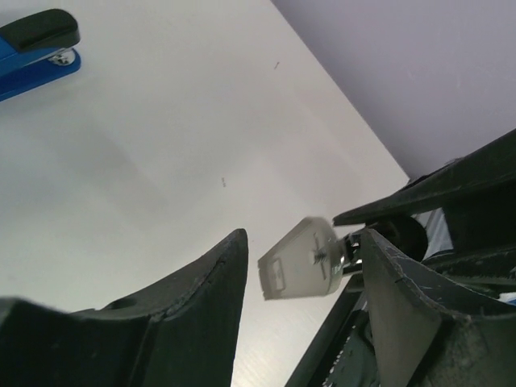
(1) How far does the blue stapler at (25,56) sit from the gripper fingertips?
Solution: 33 cm
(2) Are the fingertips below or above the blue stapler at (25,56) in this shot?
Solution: below
